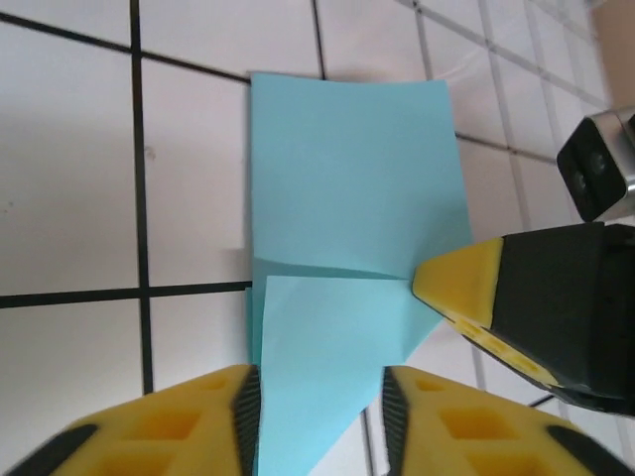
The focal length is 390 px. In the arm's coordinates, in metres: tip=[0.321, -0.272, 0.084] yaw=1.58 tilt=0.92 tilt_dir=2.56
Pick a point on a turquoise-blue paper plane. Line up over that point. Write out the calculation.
Turquoise-blue paper plane: at (358, 190)
Where the gripper would land: (204, 368)
Error right in the picture: about 0.070 m
Error up in the picture: about 0.086 m
Picture right, in the arm's axes = (cos(yaw), sin(yaw)) = (cos(1.58), sin(1.58)) = (-0.009, 1.000)
Picture up, in the arm's axes = (-sin(yaw), cos(yaw)) = (-1.000, -0.009)
Move = error right * picture right + error up * picture up = 0.070 * (-0.009, 1.000) + 0.086 * (-1.000, -0.009) = (-0.087, 0.069) m
New position = tip + move = (0.321, -0.272) + (-0.087, 0.069) = (0.234, -0.203) m
Distance to move = sqrt((-0.087)^2 + 0.069^2) = 0.111 m
Lined up before the move (within 0.02 m)? 0.111 >= 0.02, so no
